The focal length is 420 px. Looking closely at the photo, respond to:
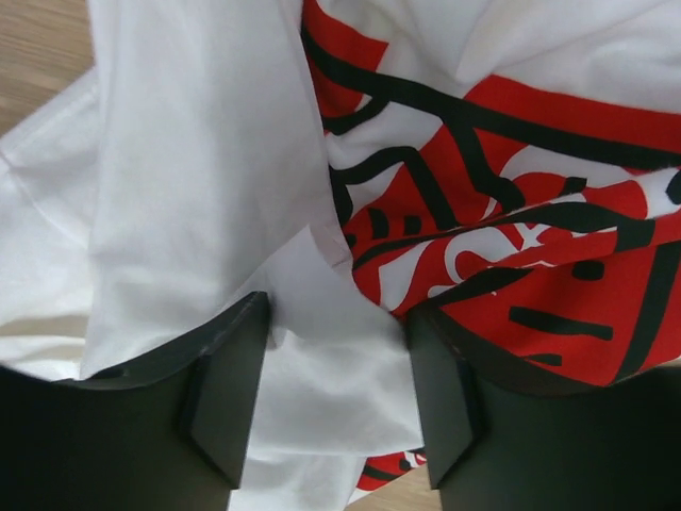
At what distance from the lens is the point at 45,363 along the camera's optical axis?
21.8 centimetres

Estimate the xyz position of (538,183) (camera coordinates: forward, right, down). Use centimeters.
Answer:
(13.9, 6.6, -2.4)

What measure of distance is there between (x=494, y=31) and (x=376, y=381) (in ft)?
0.390

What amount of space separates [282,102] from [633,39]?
0.108 metres

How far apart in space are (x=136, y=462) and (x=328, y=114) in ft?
0.388

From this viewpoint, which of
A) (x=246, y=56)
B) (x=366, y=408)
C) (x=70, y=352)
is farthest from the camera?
(x=70, y=352)

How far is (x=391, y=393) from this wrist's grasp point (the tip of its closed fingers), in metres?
0.038

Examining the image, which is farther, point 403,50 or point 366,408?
point 366,408

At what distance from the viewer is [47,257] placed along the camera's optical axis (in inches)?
7.44

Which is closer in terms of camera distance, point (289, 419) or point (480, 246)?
point (480, 246)

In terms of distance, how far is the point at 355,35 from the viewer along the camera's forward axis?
13.3 centimetres

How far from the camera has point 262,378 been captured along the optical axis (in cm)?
15.5

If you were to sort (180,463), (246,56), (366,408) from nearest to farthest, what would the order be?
(180,463)
(246,56)
(366,408)

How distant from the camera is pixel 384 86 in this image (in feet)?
0.453

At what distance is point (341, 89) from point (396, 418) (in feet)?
0.396

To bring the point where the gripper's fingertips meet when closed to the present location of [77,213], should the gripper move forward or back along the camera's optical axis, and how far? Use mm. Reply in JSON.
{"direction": "forward", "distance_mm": 27}

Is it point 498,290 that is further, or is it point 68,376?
point 68,376

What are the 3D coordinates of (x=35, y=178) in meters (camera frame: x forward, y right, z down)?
(0.173, -0.129, -0.032)

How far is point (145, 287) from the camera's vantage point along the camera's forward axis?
15.9 cm

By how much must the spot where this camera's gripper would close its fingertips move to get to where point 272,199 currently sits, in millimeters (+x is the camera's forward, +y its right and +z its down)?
(3, -22, -38)

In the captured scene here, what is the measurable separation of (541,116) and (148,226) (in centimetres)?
14.2

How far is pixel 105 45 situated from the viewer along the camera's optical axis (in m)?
0.138

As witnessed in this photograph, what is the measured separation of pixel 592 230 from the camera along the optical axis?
0.131m

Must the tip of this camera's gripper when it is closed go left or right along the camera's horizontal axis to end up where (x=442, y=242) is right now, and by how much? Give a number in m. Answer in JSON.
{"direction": "right", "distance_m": 0.036}

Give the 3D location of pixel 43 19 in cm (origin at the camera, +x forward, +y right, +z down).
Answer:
(14.5, -10.5, -8.3)

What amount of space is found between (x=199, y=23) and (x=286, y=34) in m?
0.027

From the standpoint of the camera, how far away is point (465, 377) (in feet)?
0.268
